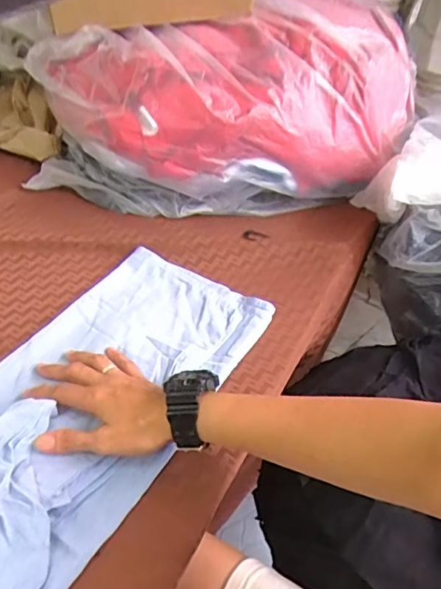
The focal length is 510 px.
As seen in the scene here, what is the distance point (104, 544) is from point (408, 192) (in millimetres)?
531

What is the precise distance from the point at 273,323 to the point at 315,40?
1.255 ft

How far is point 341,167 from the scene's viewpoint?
0.737 m

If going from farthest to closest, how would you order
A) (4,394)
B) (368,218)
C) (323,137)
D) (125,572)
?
(368,218), (323,137), (4,394), (125,572)

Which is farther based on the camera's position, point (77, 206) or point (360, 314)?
point (360, 314)

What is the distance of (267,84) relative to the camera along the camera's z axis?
646 mm

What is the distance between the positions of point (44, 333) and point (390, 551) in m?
0.425

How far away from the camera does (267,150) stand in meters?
0.660

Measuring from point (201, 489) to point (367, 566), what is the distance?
0.184m

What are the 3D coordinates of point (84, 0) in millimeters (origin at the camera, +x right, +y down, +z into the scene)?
(-184, -400, 680)

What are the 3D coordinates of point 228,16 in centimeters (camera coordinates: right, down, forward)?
(1.1, -38.3, 69.3)

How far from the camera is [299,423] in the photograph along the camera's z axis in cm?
41.1

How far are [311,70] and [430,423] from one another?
496mm

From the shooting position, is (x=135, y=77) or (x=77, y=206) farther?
(x=77, y=206)

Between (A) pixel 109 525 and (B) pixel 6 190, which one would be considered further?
(B) pixel 6 190

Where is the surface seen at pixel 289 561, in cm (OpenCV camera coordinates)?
(7.4, 28.7, 55.8)

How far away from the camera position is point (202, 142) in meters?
0.628

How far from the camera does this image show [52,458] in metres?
0.458

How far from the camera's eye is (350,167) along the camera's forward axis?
74.7 cm

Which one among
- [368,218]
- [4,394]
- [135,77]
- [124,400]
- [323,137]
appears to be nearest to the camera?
[124,400]

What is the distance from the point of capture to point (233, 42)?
673 mm

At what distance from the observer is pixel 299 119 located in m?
0.657

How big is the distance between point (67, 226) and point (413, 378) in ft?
1.619
